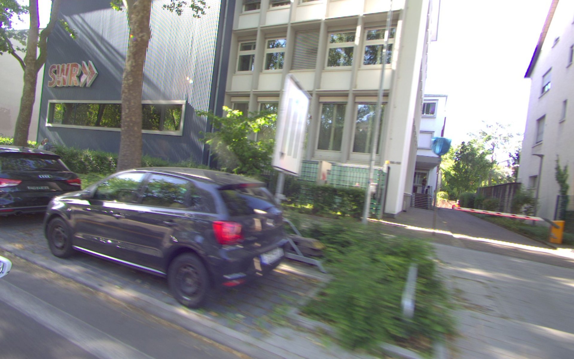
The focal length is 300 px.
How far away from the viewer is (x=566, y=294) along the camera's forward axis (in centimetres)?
521

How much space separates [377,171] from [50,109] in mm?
24326

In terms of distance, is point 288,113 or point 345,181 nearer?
point 288,113

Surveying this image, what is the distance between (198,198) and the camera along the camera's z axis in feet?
10.6

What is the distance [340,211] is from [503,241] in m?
6.57

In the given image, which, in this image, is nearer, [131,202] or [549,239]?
[131,202]

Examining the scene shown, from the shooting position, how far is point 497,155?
48.4m

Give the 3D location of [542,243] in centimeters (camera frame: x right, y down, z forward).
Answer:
(1036, 220, 1201)

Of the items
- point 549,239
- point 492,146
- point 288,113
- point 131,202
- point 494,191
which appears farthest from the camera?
point 492,146

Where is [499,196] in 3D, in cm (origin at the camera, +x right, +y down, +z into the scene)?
(1834, 76, 2563)

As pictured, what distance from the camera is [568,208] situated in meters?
14.3

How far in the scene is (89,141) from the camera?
2017 cm

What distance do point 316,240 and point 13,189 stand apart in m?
5.81

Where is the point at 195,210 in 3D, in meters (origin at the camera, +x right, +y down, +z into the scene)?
(-1.04, 0.24, 3.31)

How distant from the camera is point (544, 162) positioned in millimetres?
17939

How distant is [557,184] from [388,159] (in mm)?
10025

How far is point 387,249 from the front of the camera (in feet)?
15.0

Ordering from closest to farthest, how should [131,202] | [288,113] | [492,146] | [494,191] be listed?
[131,202], [288,113], [494,191], [492,146]

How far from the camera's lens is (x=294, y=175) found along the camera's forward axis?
6028mm

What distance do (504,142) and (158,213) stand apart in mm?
62146

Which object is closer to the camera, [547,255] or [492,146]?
[547,255]

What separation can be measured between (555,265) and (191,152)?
613 inches

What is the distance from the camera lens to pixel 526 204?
17141 mm
